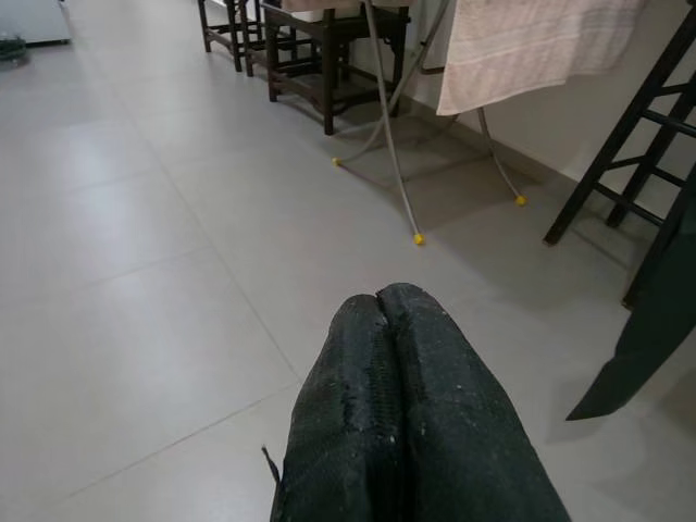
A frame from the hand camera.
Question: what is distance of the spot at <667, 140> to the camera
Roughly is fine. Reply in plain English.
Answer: The distance from the camera to the spot at <667, 140> is 118 cm.

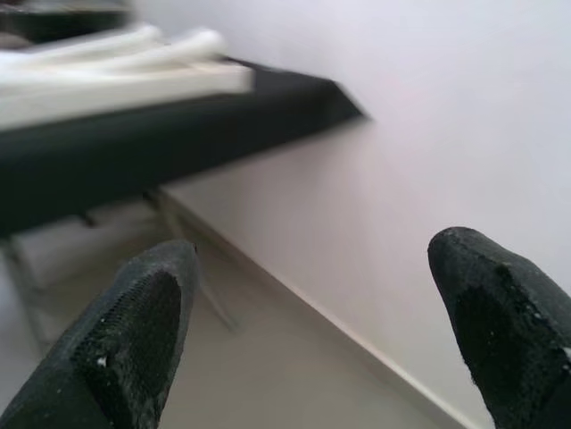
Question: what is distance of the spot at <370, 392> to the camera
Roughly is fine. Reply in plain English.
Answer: The distance from the camera to the spot at <370, 392> is 85 cm.

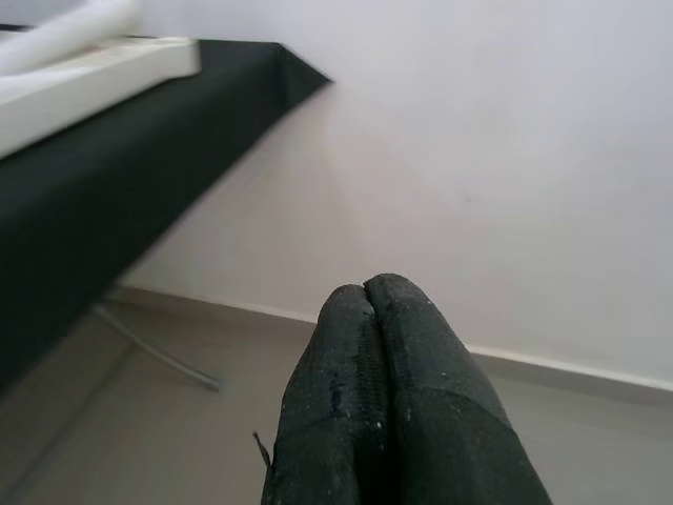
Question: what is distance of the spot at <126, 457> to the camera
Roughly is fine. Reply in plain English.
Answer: The distance from the camera to the spot at <126, 457> is 86 cm.

